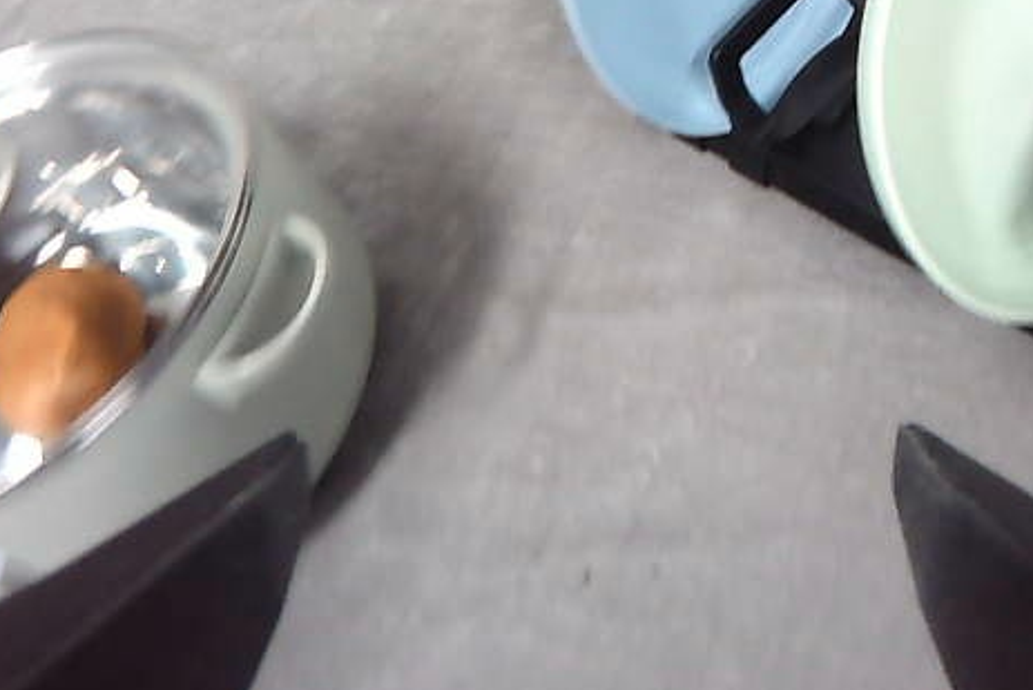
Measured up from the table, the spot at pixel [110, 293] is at 0.083 m.
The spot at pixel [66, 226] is 0.068 m above the table.
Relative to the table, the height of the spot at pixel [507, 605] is 0.000 m.
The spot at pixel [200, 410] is 0.108 m above the table.
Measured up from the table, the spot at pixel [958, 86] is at 0.100 m.
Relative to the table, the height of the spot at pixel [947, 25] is 0.123 m.
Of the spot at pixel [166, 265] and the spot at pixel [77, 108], the spot at pixel [77, 108] is higher.
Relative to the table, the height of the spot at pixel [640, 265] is 0.000 m.
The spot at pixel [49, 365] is 0.098 m above the table.
